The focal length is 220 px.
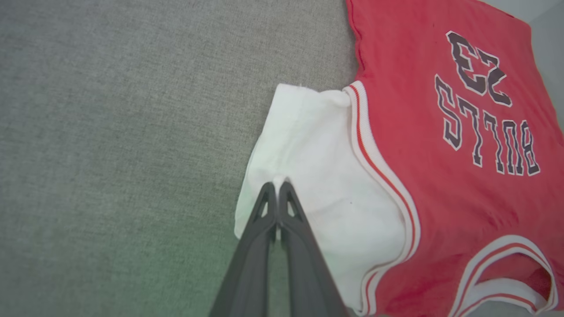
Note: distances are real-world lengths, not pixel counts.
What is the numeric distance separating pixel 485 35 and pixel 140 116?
354 millimetres

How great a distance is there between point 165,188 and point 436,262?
0.606 ft

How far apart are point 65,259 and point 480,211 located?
27.2 centimetres

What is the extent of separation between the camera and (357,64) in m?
0.166

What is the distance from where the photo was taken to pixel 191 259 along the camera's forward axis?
11.5cm

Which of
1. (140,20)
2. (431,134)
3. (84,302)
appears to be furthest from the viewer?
(431,134)

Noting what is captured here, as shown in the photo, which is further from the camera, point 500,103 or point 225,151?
point 500,103

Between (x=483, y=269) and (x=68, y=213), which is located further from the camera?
(x=483, y=269)

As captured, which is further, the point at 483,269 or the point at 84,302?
the point at 483,269

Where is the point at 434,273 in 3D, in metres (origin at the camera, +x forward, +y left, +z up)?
(0.146, -0.107, -0.086)

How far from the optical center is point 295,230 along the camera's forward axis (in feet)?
0.243

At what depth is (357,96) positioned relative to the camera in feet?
0.473

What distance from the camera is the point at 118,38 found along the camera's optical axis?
12.4 cm

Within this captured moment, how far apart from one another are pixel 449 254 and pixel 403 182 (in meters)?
0.067

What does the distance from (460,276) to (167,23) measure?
262mm

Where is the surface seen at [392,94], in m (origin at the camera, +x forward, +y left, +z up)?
(0.161, -0.084, 0.042)

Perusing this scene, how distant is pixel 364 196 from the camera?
0.135 m

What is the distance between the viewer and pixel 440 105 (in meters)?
0.182

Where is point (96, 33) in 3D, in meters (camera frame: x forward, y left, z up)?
(0.121, 0.107, 0.069)

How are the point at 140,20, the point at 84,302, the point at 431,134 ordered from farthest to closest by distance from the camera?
the point at 431,134
the point at 140,20
the point at 84,302

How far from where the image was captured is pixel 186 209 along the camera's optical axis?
11.8cm

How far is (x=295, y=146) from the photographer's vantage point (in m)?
0.129

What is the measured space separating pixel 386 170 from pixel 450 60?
154 mm
